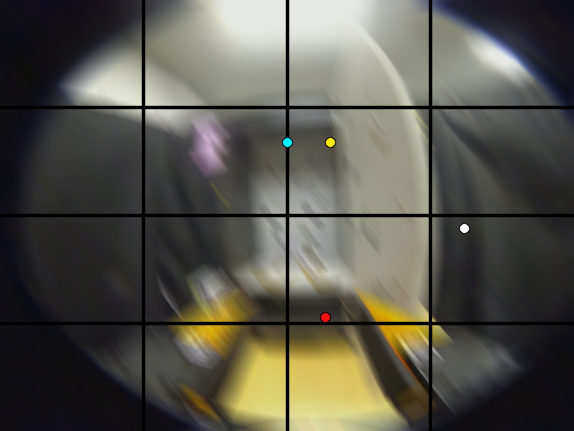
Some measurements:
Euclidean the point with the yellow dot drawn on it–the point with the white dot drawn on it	0.81 m
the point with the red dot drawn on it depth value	0.62 m
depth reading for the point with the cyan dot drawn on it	0.78 m
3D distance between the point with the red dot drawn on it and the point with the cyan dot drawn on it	0.83 m
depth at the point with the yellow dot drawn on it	0.76 m
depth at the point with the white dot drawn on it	0.63 m
